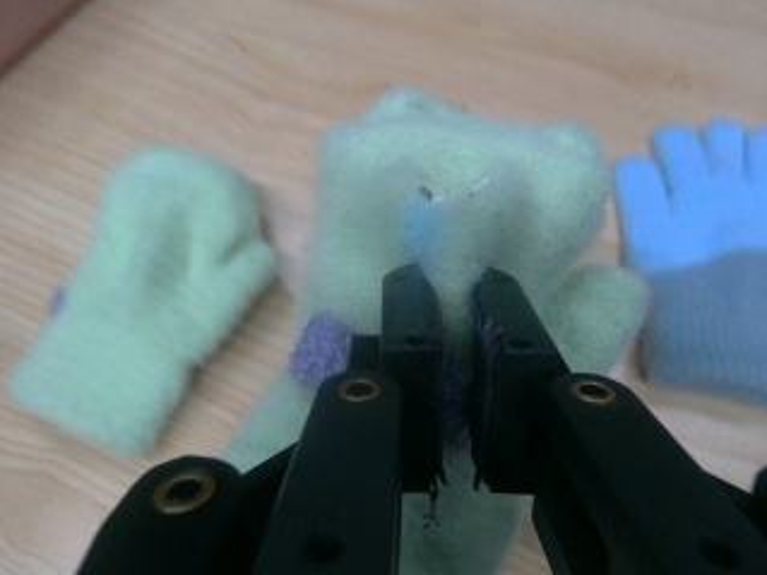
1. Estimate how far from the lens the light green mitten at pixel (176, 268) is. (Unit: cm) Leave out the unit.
19.2
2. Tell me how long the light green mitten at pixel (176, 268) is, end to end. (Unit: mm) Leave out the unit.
108
